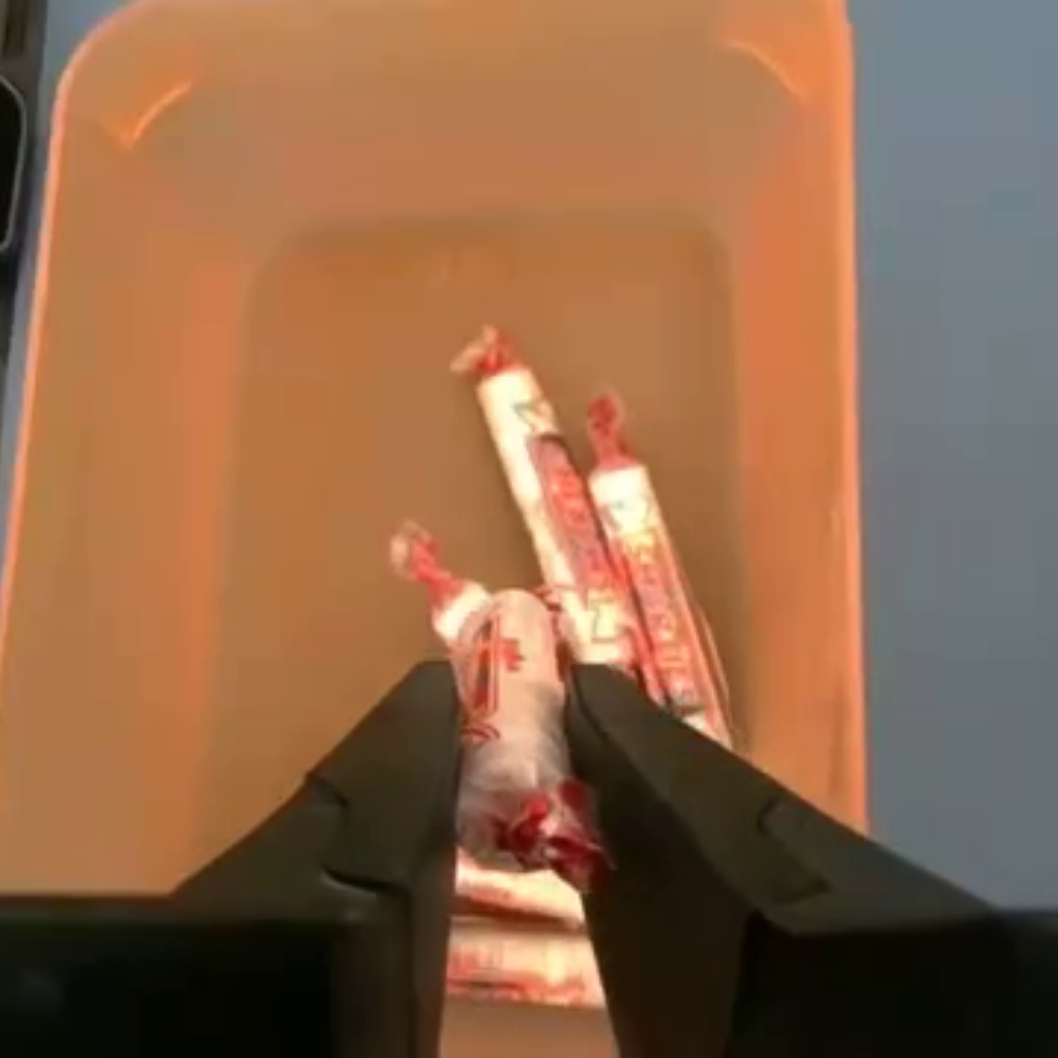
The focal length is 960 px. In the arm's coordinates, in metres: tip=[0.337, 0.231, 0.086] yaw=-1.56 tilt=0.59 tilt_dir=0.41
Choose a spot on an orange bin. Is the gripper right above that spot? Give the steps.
Orange bin: at (368, 174)
Where the gripper would land: (526, 694)
Gap right in the image ~ -0.043 m
Gap up in the image ~ 0.109 m
Image right, in the arm's axes = (cos(yaw), sin(yaw)) = (cos(-1.56), sin(-1.56)) = (0.011, -1.000)
Image up, in the arm's axes = (-sin(yaw), cos(yaw)) = (1.000, 0.011)
Move = gap right * image right + gap up * image up = -0.043 * (0.011, -1.000) + 0.109 * (1.000, 0.011) = (0.109, 0.044) m
Target = tip + move = (0.337, 0.231) + (0.109, 0.044) = (0.446, 0.275) m
Distance to move = sqrt(0.109**2 + 0.044**2) = 0.118 m
Lined up (within 0.02 m)? 0.118 >= 0.02, so no
